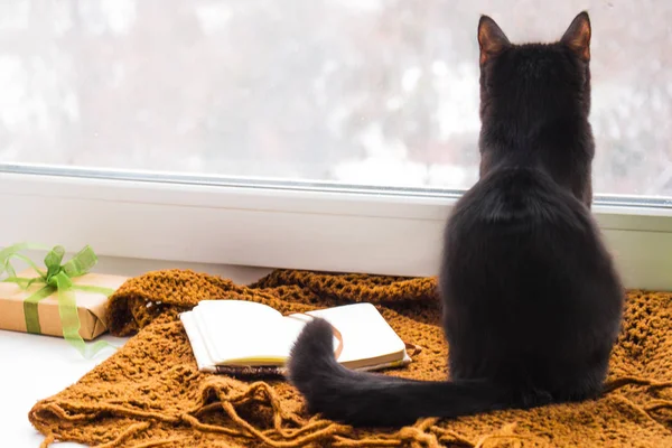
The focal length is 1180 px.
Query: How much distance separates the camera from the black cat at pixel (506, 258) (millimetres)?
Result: 1167
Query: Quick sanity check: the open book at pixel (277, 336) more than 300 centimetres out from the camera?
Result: No.
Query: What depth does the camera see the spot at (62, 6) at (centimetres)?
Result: 162
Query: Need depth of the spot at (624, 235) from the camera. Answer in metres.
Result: 1.48
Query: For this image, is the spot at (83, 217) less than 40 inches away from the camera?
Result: No.
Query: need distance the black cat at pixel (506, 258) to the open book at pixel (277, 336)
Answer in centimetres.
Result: 32
